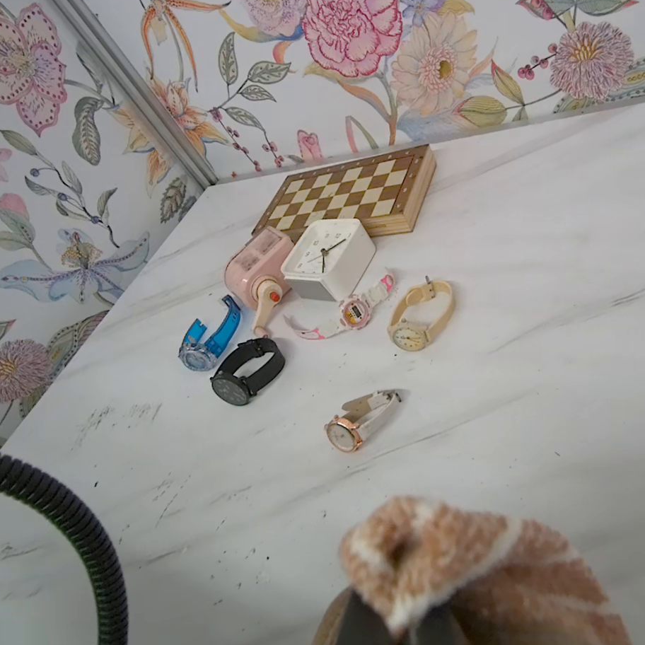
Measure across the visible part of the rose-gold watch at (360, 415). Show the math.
Physical span ≈ 6.1 cm
Edge pixels: (334, 446), (384, 390)
Span in the image = √((384 − 334)² + (446 − 390)²) = 75 px
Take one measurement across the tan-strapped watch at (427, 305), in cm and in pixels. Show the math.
Physical span ≈ 7.8 cm
Edge pixels: (399, 346), (445, 282)
Span in the image = √((445 − 399)² + (346 − 282)²) = 79 px
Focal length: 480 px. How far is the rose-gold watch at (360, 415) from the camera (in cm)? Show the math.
Distance = focal length × physical span / span in the image = 480 × 6.1 / 75 = 39.0 cm
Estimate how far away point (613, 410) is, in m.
0.327
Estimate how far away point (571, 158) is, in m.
0.506
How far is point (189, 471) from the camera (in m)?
0.469
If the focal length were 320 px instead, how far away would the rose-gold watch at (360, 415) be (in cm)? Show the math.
Distance = focal length × physical span / span in the image = 320 × 6.1 / 75 = 26.0 cm
